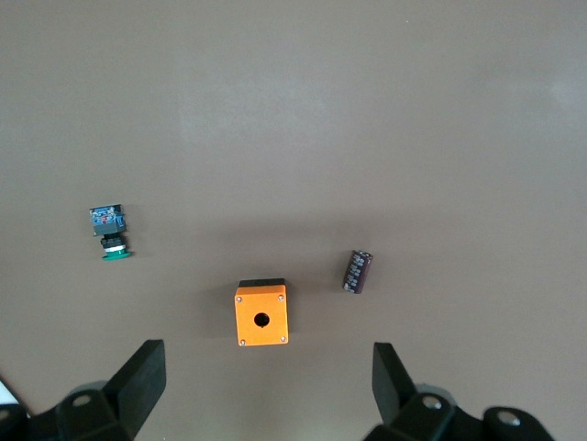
the spot at pixel <443, 390> z-depth ... 23.8 in
the spot at pixel <445, 65> range from camera ... 20.1 in
the spot at pixel <125, 295> z-depth ... 21.8 in
range the spot at pixel <445, 65> to the spot at pixel <227, 60> ... 12.3 in
the spot at pixel <520, 87> camera depth ... 20.5 in
